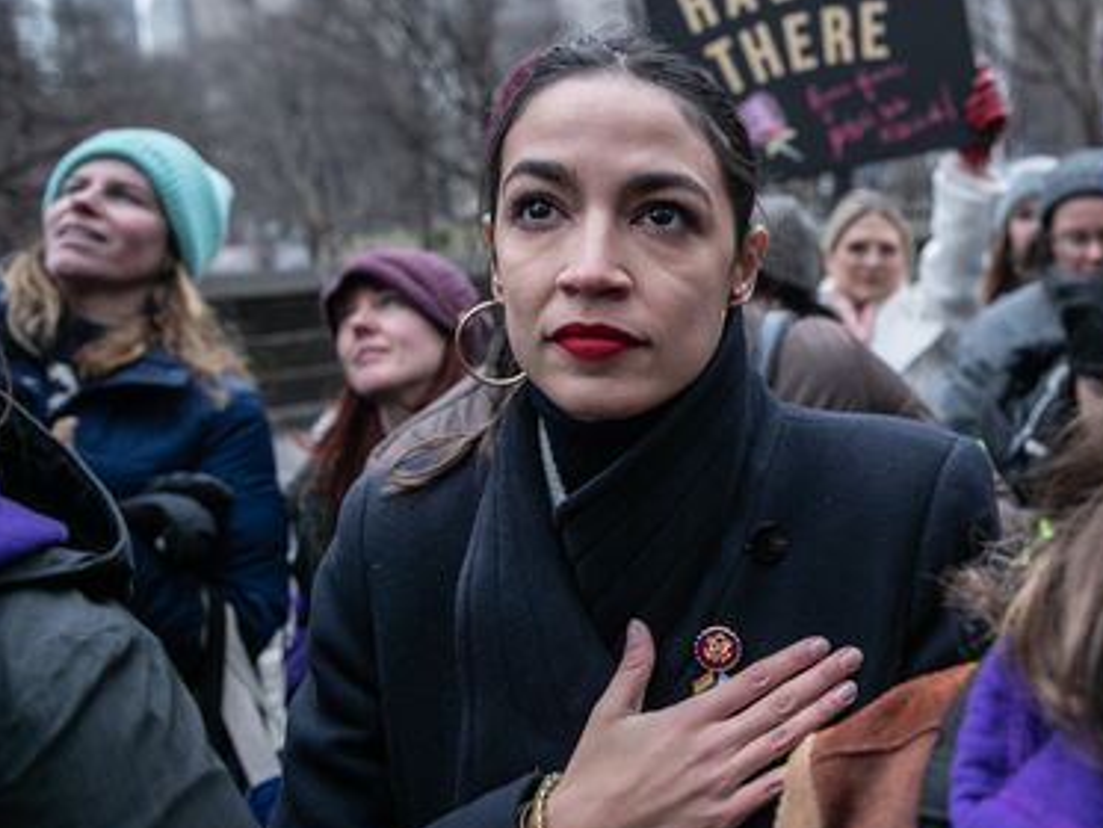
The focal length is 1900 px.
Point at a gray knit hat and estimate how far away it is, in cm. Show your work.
Location: (791, 243)
Opposite edges: (776, 193), (805, 291)
Span in pixels = sqrt((805 - 776)**2 + (291 - 193)**2) = 102 px
Physical span ~ 12.9 cm
Depth = focal length * physical span / span in pixels = 1900 * 12.9 / 102 = 240.3 cm
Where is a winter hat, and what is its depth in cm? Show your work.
Location: (170, 184)
Opposite edges: (84, 140), (226, 226)
Span in pixels = sqrt((226 - 84)**2 + (226 - 140)**2) = 166 px
Physical span ~ 20.0 cm
Depth = focal length * physical span / span in pixels = 1900 * 20.0 / 166 = 228.9 cm
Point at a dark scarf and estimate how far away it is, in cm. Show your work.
Location: (598, 569)
Opposite edges: (462, 793), (740, 326)
Span in pixels = sqrt((740 - 462)**2 + (793 - 326)**2) = 543 px
Physical span ~ 41.1 cm
Depth = focal length * physical span / span in pixels = 1900 * 41.1 / 543 = 143.8 cm
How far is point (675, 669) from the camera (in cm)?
143.5
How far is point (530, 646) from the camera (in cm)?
143.2
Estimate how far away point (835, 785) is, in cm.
118.7
